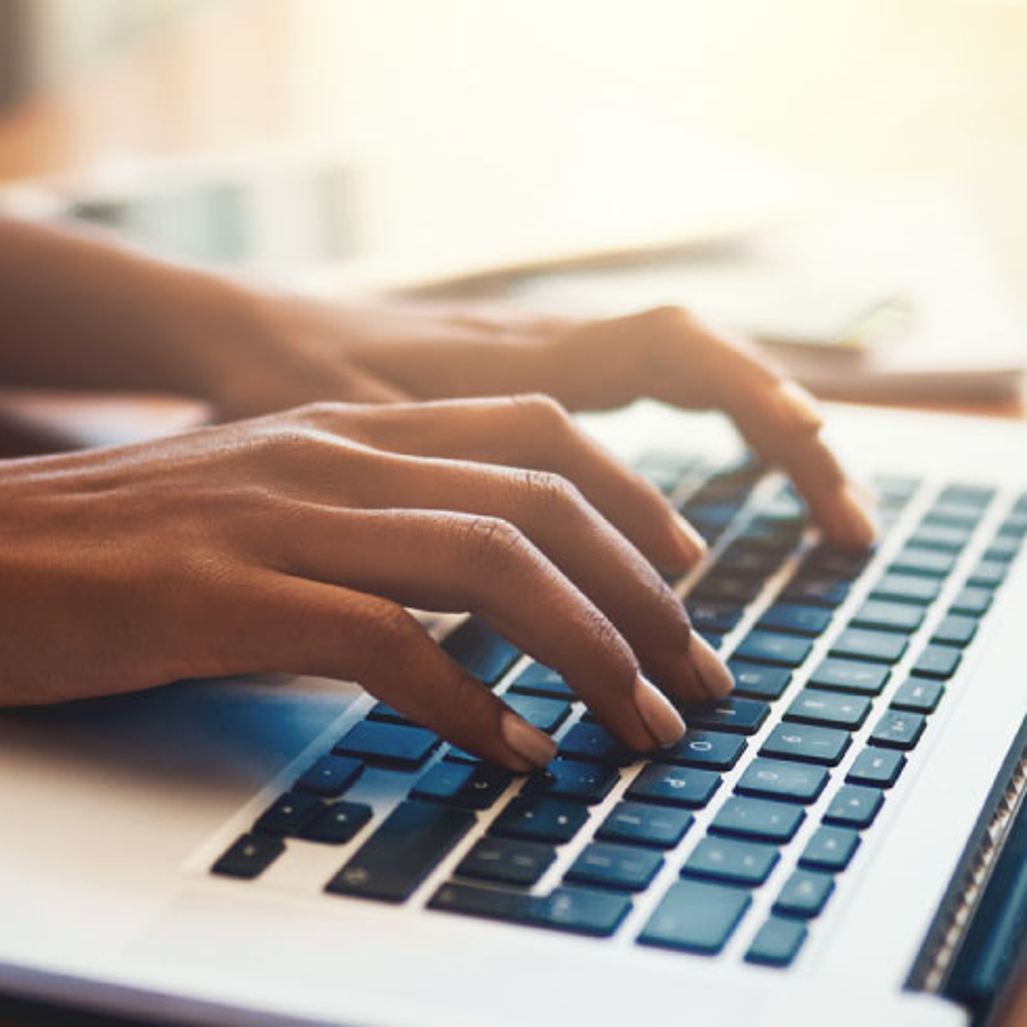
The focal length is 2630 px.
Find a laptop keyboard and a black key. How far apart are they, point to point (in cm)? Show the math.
Laptop keyboard: pixel (732, 763), depth ≈ 46.9 cm
Black key: pixel (537, 908), depth ≈ 41.7 cm
Difference in the image plane ≈ 4.3 cm
Depth difference = 46.9 - 41.7 = 5.2 cm
Straight-line distance = sqrt(difference in the image plane^2 + depth difference^2) = sqrt(4.3^2 + 5.2^2) = 6.7 cm
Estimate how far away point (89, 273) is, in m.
0.74
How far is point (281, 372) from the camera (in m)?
0.70
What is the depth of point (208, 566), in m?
0.49
